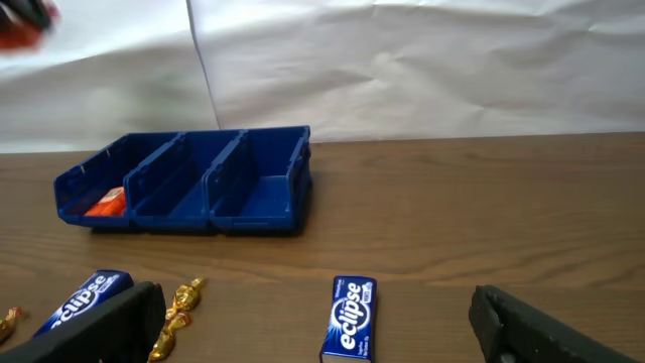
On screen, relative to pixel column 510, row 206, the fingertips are lower.
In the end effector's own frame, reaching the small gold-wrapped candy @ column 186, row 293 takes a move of 0.131 m to the left, 0.167 m down and 0.152 m forward.
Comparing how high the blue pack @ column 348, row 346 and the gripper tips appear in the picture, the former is lower.
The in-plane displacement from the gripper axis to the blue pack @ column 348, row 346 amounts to 0.018 m to the right and 0.145 m down.
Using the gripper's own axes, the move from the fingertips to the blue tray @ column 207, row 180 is 0.132 m to the left, 0.098 m down and 0.252 m forward.
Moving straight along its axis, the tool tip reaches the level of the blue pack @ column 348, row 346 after 0.083 m.
